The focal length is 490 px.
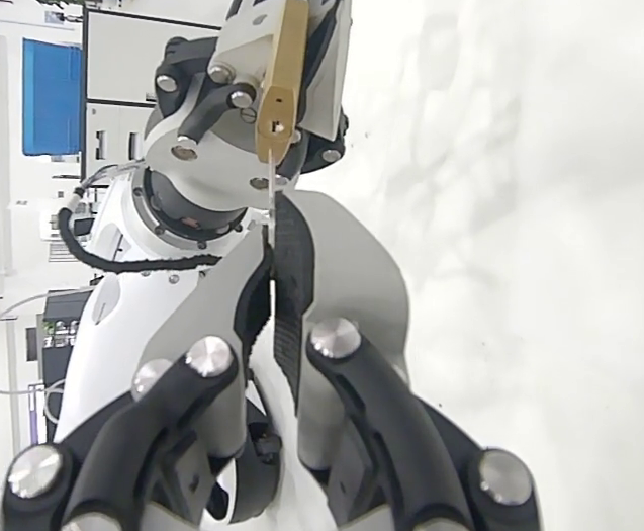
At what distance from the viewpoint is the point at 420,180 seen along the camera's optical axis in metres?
0.333

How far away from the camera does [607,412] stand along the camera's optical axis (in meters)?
0.237

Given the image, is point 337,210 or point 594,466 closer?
point 337,210

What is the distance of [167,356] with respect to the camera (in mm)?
91

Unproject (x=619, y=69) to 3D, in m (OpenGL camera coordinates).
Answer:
(0.126, 0.082, -0.209)

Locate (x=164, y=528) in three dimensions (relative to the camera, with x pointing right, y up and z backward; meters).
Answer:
(-0.019, -0.034, -0.062)

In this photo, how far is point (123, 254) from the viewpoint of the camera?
0.292 meters

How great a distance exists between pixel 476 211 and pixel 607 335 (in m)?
0.092

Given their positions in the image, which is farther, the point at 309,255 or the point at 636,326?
the point at 636,326

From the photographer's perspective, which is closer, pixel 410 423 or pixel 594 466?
pixel 410 423

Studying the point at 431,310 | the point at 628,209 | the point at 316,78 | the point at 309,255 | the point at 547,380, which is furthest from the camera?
the point at 431,310

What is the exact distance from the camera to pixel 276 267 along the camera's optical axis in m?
0.119

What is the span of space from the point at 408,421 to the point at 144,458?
41 mm

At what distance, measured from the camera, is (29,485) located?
6.6cm

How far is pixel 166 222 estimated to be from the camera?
26.0cm

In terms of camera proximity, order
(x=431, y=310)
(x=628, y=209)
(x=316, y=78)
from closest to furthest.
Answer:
1. (x=316, y=78)
2. (x=628, y=209)
3. (x=431, y=310)

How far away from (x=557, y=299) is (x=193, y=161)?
7.31 inches

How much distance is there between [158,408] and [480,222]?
0.813ft

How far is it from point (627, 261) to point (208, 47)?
0.194 meters

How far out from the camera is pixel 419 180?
33.3 cm

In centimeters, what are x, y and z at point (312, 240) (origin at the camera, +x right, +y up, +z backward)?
(0.0, 0.6, -10.7)

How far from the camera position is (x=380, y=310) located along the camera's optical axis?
0.102m

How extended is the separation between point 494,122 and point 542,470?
0.185 metres
